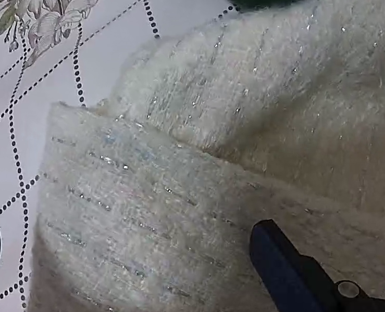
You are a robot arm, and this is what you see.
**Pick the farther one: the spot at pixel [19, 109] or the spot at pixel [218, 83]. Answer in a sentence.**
The more distant is the spot at pixel [19, 109].

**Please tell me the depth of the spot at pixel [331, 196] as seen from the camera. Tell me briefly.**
About 5.0 inches.

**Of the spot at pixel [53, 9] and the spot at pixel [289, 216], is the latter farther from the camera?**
nope

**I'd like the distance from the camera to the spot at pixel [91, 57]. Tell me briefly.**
Looks like 7.5 inches.

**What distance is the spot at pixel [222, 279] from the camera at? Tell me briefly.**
4.7 inches from the camera.

